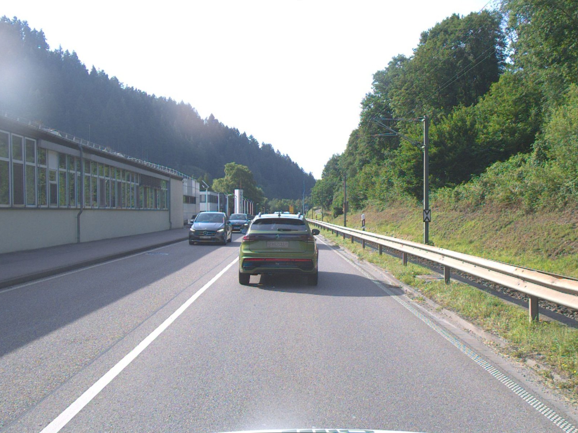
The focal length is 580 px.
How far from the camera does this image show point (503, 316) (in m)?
8.04

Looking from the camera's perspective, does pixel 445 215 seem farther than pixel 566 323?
Yes

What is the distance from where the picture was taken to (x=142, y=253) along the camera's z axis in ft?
71.5

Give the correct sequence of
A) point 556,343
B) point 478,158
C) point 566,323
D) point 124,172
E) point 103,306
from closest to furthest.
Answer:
point 556,343
point 566,323
point 103,306
point 124,172
point 478,158

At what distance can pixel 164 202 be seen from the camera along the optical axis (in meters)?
44.0

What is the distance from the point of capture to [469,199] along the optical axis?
150 ft

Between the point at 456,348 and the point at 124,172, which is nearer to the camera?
the point at 456,348

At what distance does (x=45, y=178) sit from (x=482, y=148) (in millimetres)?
46273

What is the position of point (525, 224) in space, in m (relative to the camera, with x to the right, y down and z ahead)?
(12.46, 0.42, 30.62)

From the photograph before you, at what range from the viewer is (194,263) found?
58.8ft

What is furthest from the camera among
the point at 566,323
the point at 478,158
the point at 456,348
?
the point at 478,158

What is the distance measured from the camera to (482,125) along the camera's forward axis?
61.8 metres

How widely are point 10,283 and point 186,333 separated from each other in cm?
619

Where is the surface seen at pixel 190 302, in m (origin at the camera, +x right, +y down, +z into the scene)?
(-1.67, 1.41, 9.96)

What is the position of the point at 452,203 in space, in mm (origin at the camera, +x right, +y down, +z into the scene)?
(14004, -1035, 49657)

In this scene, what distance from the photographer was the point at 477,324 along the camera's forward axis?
7963 millimetres

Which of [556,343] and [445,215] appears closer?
[556,343]

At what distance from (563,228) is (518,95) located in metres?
38.7

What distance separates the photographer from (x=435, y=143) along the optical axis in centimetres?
5892

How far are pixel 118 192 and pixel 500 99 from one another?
40222 millimetres

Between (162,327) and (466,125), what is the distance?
55492 millimetres

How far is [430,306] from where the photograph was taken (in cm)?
993

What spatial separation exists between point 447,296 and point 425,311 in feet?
2.98
